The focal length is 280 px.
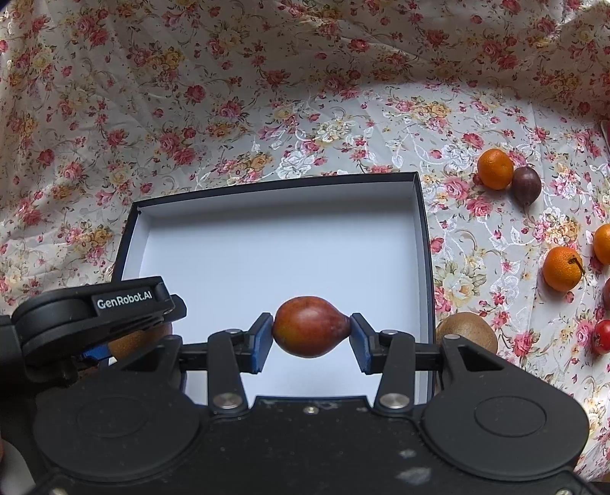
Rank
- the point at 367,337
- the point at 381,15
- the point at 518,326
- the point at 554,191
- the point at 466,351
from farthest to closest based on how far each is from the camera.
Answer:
the point at 381,15 → the point at 554,191 → the point at 518,326 → the point at 367,337 → the point at 466,351

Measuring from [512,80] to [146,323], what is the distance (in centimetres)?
46.6

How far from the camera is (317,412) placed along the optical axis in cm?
5.4

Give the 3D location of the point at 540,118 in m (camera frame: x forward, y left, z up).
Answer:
(0.256, -0.301, 0.173)

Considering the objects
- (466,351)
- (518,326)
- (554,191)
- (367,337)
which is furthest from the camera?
(554,191)

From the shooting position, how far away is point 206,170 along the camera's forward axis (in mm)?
343

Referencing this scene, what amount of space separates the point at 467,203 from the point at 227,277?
0.799 ft

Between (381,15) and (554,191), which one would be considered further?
(381,15)

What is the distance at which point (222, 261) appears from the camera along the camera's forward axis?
0.275m

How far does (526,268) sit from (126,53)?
0.504m

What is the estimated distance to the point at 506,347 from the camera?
0.190 m

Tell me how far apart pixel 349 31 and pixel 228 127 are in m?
0.202

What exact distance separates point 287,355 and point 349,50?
0.354 m

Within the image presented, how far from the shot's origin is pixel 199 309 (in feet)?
0.864

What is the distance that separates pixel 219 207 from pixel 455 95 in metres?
0.323

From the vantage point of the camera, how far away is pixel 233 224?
0.286 meters

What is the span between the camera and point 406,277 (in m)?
0.229

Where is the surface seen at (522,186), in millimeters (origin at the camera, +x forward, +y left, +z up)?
(213, -200, 61)

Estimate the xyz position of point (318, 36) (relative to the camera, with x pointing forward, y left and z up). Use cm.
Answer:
(27.9, -0.6, 26.3)

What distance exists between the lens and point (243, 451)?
0.137 ft

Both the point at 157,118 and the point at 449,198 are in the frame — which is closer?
the point at 449,198

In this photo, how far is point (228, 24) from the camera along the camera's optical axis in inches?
10.29
